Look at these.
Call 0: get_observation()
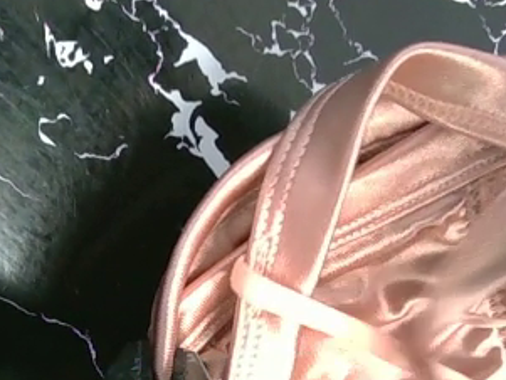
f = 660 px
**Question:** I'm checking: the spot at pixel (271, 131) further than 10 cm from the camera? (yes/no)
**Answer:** Yes.

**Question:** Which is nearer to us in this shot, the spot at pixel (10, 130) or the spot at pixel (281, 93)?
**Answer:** The spot at pixel (10, 130).

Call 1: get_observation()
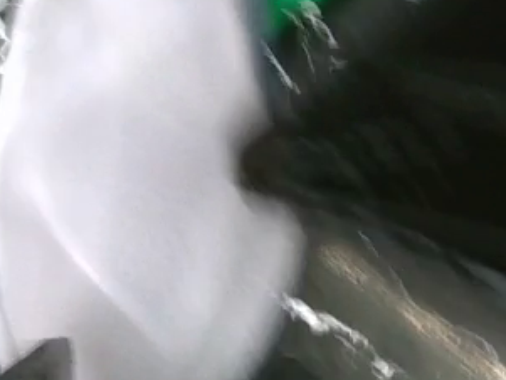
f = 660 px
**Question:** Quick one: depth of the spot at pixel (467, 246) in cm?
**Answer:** About 9.2 cm.

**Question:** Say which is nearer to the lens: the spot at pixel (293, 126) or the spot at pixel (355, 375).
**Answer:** The spot at pixel (293, 126).

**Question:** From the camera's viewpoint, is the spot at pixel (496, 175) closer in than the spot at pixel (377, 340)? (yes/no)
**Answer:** Yes.

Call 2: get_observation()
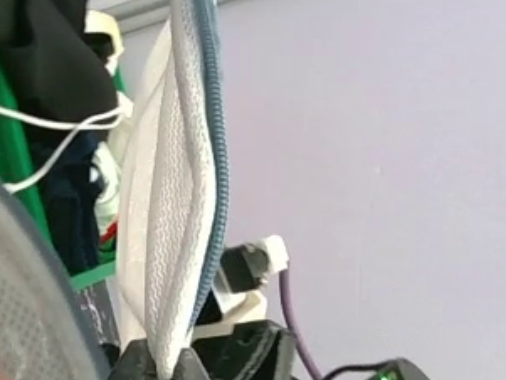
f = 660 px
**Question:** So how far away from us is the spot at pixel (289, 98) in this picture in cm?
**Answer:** About 80.6 cm.

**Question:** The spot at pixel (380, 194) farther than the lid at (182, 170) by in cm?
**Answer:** About 66.2 cm.

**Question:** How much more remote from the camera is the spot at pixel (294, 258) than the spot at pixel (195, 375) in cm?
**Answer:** About 68.0 cm.

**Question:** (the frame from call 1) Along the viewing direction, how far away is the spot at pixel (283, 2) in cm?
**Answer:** About 27.8 cm.

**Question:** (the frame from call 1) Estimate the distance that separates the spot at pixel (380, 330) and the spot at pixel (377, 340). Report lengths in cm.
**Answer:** About 0.5 cm.

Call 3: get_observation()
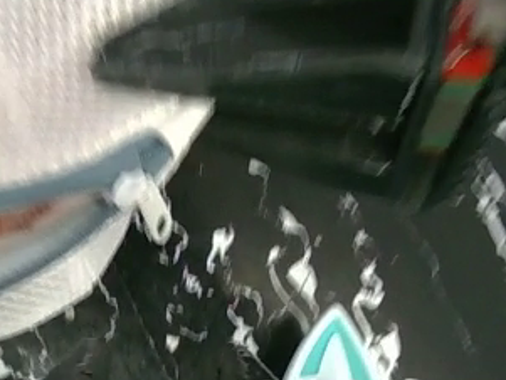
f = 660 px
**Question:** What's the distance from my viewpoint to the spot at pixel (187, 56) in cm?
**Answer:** About 16.6 cm.

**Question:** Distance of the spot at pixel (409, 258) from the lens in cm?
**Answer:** About 37.4 cm.

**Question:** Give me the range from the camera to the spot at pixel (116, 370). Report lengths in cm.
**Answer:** About 27.3 cm.

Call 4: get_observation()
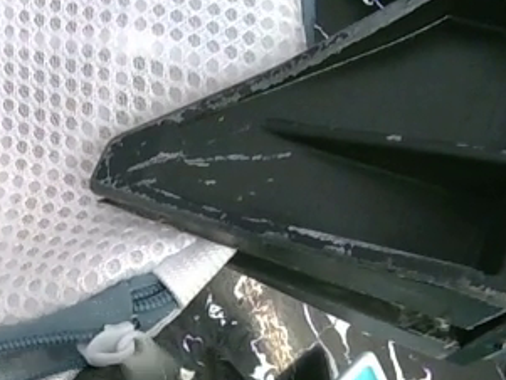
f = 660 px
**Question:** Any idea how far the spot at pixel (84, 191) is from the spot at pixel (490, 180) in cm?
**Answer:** About 7.5 cm.

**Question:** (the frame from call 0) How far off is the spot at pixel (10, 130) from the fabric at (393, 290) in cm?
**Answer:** About 10.3 cm.

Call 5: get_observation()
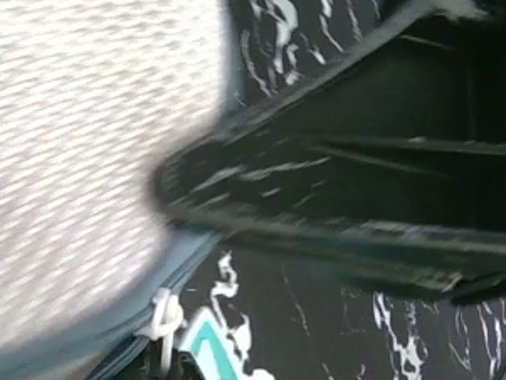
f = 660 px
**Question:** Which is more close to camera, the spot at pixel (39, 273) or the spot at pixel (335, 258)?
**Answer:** The spot at pixel (39, 273).

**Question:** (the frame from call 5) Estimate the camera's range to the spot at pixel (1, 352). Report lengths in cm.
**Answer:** About 10.6 cm.

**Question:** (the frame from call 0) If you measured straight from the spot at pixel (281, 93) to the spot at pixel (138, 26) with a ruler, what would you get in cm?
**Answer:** About 4.8 cm.

